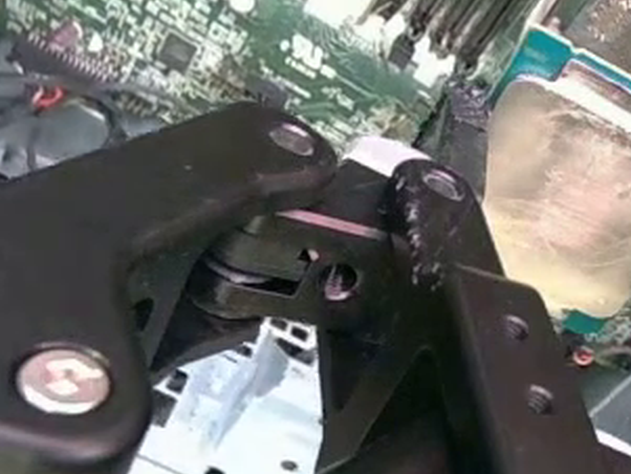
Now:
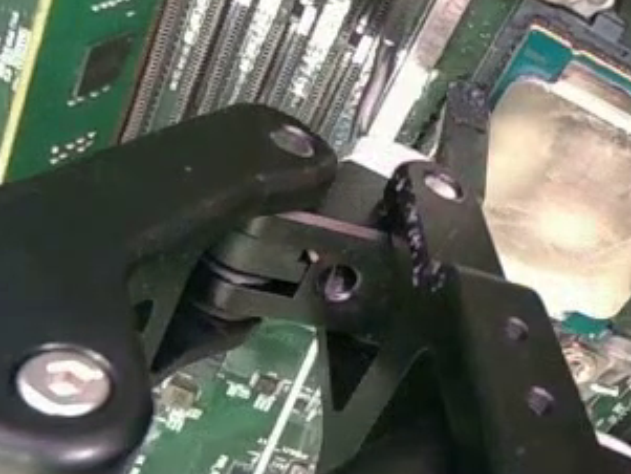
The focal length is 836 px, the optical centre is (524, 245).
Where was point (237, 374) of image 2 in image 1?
hidden
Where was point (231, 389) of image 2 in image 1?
hidden
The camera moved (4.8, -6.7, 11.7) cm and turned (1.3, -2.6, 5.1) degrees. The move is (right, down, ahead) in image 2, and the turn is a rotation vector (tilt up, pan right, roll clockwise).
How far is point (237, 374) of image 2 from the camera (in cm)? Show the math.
Match in image 1: hidden, so can't triangulate
Depth by eye ≈ 18.8 cm
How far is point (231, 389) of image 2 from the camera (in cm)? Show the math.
Match in image 1: hidden, so can't triangulate
Depth by eye ≈ 19.1 cm
